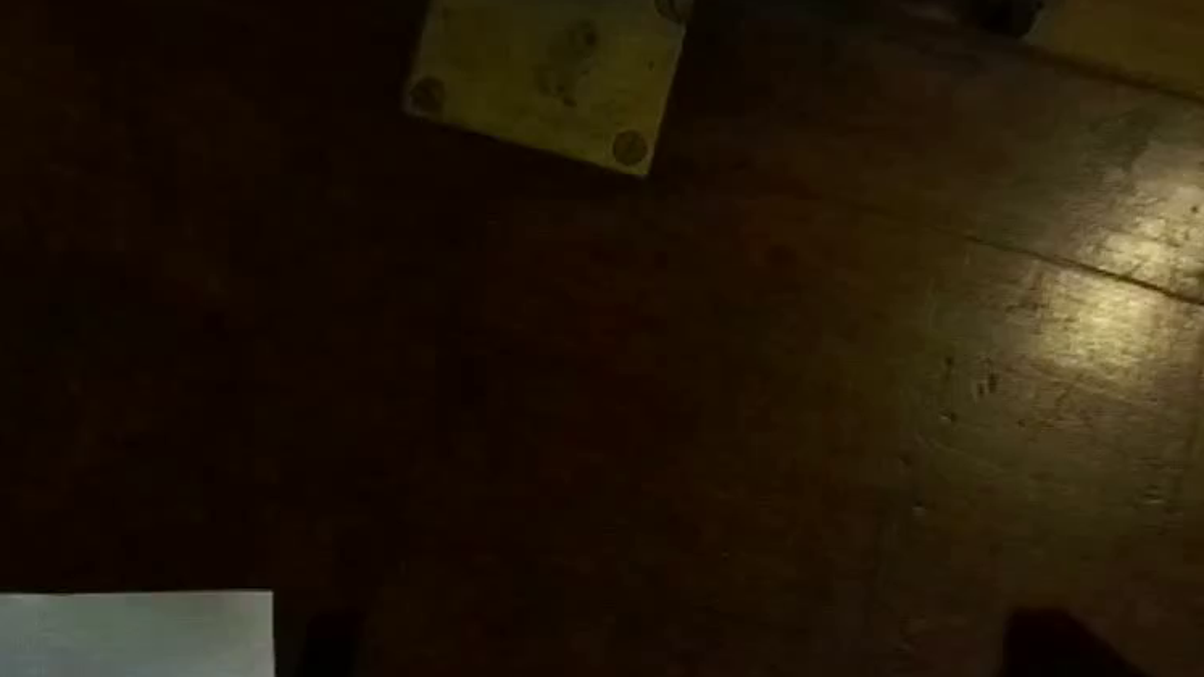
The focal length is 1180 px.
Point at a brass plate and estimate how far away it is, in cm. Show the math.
Location: (550, 42)
Edge pixels: (431, 4), (674, 70)
Apparent size = sqrt((674 - 431)**2 + (70 - 4)**2) = 252 px
True size ~ 7.6 cm
Distance from the camera = focal length * true size / apparent size = 1180 * 7.6 / 252 = 35.6 cm
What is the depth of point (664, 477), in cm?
37.8
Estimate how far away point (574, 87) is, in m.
0.358
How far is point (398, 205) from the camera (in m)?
0.367
